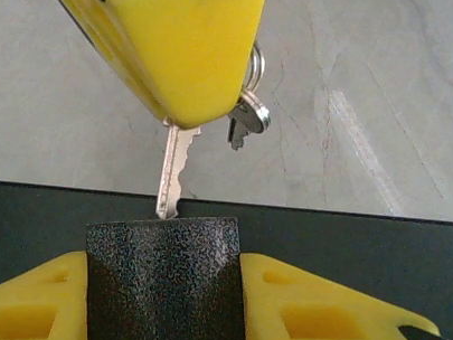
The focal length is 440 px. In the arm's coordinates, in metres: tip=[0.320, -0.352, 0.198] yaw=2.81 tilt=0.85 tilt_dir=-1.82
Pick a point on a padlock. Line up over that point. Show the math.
Padlock: at (163, 282)
Going straight down, the gripper lands at: (168, 281)
Error right in the image ~ 0.000 m
Error up in the image ~ -0.001 m
Image right, in the arm's axes = (cos(yaw), sin(yaw)) = (cos(2.81), sin(2.81)) = (-0.946, 0.326)
Image up, in the arm's axes = (-sin(yaw), cos(yaw)) = (-0.326, -0.946)
Move = error right * image right + error up * image up = 0.000 * (-0.946, 0.326) + (-0.001) * (-0.326, -0.946) = (0.000, 0.001) m
Goal = tip + move = (0.320, -0.352) + (0.000, 0.001) = (0.320, -0.351) m
Distance to move = sqrt(0.000**2 + 0.001**2) = 0.001 m
Lined up already (within 0.02 m)? 0.001 < 0.02, so yes
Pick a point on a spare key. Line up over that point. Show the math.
Spare key: at (248, 117)
Going straight down, the gripper lands at: (168, 281)
Error right in the image ~ 0.020 m
Error up in the image ~ 0.038 m
Image right, in the arm's axes = (cos(yaw), sin(yaw)) = (cos(2.81), sin(2.81)) = (-0.946, 0.326)
Image up, in the arm's axes = (-sin(yaw), cos(yaw)) = (-0.326, -0.946)
Move = error right * image right + error up * image up = 0.020 * (-0.946, 0.326) + 0.038 * (-0.326, -0.946) = (-0.031, -0.029) m
Goal = tip + move = (0.320, -0.352) + (-0.031, -0.029) = (0.289, -0.381) m
Distance to move = sqrt((-0.031)**2 + (-0.029)**2) = 0.042 m
Lined up already (within 0.02 m)? 0.042 >= 0.02, so no
